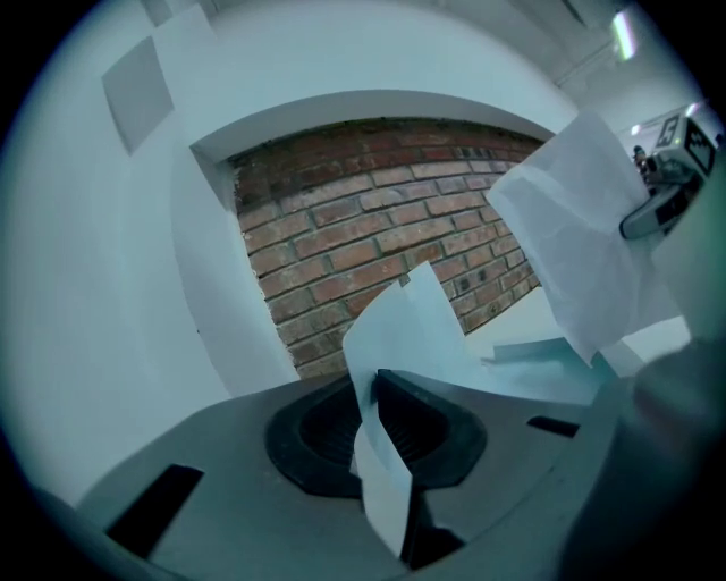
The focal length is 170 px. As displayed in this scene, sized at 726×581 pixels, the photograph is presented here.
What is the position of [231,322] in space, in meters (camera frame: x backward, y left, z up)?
(-0.251, 0.230, -0.061)

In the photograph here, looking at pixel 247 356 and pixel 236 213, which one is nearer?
pixel 247 356

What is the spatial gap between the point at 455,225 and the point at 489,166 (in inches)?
13.05

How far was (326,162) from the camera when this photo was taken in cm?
38.2

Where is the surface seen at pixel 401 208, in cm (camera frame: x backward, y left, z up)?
(-41.9, -9.5, 20.8)

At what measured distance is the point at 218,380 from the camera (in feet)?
0.59

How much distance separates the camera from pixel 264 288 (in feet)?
1.22

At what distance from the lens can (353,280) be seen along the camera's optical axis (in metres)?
0.40

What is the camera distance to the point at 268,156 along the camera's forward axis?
35.5 cm

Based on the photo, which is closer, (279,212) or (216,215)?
(216,215)

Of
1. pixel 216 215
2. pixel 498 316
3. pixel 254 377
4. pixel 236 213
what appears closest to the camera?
pixel 254 377

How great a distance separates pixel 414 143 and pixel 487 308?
55.7cm

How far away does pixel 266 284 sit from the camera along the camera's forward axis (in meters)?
0.37

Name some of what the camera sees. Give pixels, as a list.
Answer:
- paper (397, 330)

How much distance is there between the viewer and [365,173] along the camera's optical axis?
400 mm

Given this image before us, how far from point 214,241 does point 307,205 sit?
22.0 centimetres

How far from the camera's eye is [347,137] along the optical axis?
0.39m

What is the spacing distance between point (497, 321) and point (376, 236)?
45.3 centimetres
